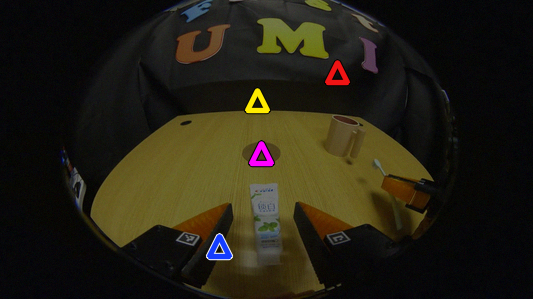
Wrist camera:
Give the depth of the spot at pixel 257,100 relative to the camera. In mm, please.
about 568 mm
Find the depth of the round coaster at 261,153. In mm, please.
about 311 mm
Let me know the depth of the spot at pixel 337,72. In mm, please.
about 463 mm
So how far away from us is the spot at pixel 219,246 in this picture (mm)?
about 84 mm
